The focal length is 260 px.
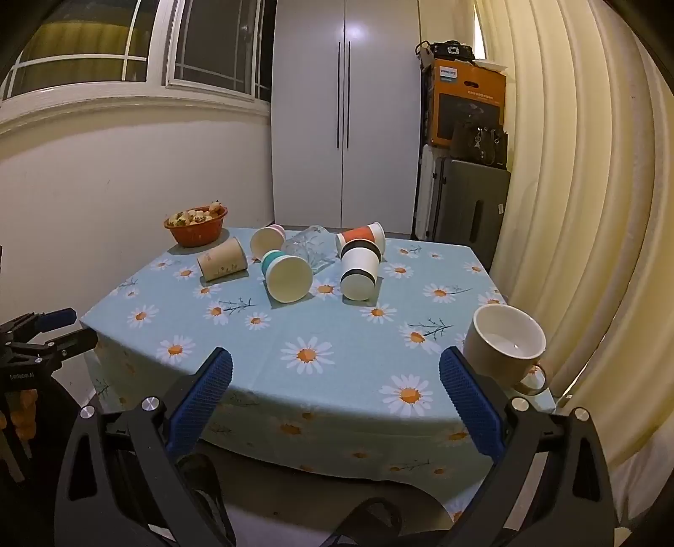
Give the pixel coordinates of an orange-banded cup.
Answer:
(357, 233)

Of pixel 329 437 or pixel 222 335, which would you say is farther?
pixel 222 335

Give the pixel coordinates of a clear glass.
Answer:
[310,248]

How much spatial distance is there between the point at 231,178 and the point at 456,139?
1233mm

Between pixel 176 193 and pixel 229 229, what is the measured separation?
0.438 m

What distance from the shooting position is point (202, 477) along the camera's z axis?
41.0cm

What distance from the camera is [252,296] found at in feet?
1.392

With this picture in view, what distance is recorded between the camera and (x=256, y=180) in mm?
1578

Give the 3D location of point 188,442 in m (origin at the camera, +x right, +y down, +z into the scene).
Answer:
(-0.047, 0.052, 0.061)

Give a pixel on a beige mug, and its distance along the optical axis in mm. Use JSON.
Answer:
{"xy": [506, 343], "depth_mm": 282}

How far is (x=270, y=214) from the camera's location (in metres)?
1.883

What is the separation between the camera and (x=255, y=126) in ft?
4.605

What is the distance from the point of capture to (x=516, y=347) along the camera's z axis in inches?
10.42

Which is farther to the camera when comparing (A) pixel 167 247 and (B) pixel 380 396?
(A) pixel 167 247

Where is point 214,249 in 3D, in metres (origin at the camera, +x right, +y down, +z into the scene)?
(-0.227, -0.058, 0.453)

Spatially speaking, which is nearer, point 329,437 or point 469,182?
point 329,437

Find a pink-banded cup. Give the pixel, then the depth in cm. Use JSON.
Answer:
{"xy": [268, 240], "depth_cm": 51.4}

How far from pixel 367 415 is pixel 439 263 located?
39.9 cm

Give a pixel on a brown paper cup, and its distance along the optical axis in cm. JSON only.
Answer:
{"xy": [222, 260], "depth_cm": 45.1}

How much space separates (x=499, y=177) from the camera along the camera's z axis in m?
1.004

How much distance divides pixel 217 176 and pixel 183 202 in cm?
29.4

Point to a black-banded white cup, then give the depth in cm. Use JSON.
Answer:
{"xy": [359, 269], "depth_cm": 39.5}

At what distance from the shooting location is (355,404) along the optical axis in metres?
0.248
